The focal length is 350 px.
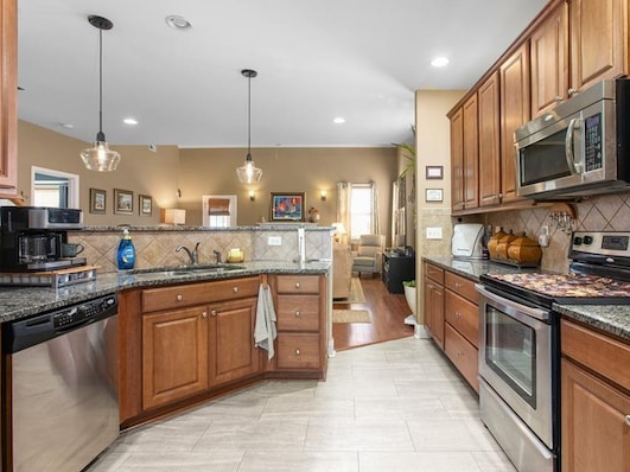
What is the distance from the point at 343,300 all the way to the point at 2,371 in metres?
4.63

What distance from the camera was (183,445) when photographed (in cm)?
195

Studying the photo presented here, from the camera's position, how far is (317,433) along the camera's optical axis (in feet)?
6.67

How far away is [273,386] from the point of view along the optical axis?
2.65m

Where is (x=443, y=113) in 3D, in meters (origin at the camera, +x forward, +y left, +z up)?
(3.81, -1.43, 1.37)

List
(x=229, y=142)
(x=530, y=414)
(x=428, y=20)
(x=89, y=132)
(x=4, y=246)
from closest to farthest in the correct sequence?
(x=530, y=414) < (x=4, y=246) < (x=428, y=20) < (x=89, y=132) < (x=229, y=142)

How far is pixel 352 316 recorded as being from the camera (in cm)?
465

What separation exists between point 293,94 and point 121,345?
3466 mm

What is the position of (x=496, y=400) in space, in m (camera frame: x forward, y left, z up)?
(1.87, -0.99, -0.89)

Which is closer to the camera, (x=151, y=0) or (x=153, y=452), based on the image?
(x=153, y=452)

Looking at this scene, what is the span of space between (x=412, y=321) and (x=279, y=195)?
17.9 ft

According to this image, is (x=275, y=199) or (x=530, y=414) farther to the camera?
(x=275, y=199)

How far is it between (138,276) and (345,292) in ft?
12.5

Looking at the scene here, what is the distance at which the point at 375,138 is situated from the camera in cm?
671

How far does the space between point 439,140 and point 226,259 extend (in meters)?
2.59

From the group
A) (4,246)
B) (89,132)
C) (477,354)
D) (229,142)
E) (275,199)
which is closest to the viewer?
(4,246)

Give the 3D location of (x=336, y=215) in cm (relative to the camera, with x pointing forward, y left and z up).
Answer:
(866, -54, 52)

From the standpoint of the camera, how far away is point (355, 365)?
3006 millimetres

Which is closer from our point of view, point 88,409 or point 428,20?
point 88,409

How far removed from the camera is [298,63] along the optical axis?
3.43 meters

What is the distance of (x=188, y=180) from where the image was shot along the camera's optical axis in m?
9.07

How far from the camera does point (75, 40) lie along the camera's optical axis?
3135 mm

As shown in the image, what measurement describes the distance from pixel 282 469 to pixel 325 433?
1.19 feet
